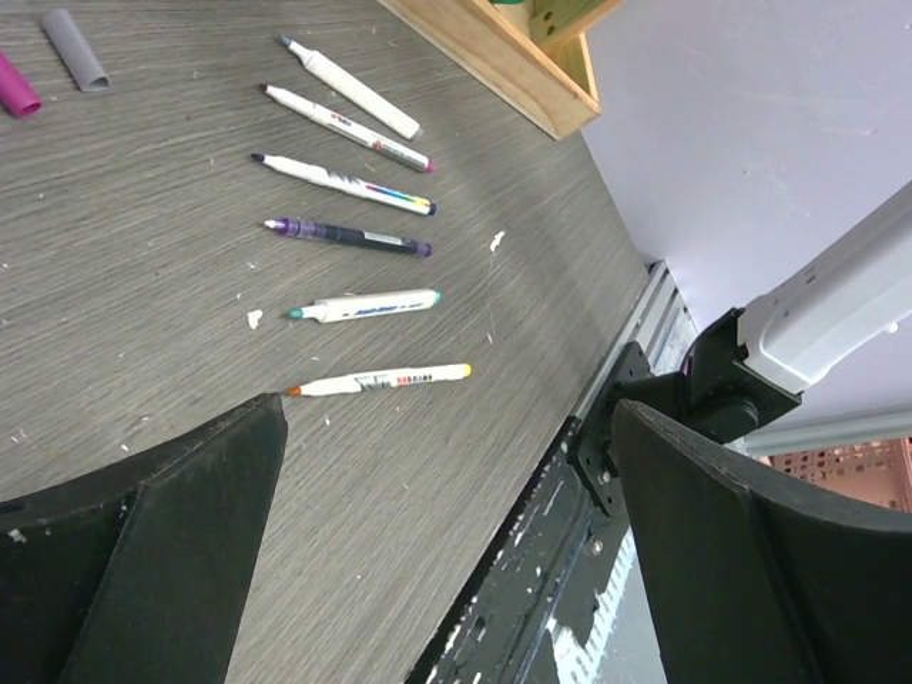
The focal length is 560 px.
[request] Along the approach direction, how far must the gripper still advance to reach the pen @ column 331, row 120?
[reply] 236 mm
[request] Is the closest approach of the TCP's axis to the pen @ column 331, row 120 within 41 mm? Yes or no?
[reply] no
